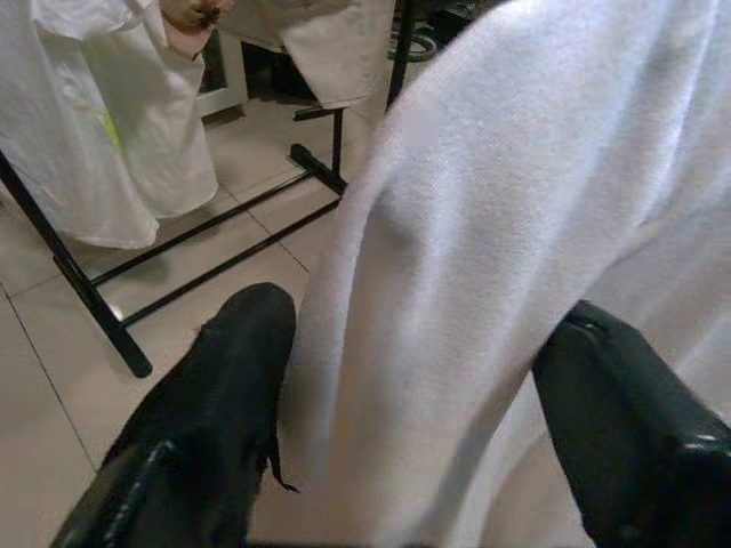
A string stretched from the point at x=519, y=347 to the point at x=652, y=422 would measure 2.8 cm.
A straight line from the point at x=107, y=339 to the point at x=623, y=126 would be 102.0 cm long.
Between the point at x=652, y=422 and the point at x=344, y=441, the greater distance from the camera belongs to the point at x=344, y=441.
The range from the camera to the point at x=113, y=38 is 60.6 cm.
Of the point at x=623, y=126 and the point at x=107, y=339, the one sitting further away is the point at x=107, y=339.
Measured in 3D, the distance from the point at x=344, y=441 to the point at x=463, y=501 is 3.9 cm.
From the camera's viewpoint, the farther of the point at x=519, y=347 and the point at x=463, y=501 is the point at x=463, y=501.
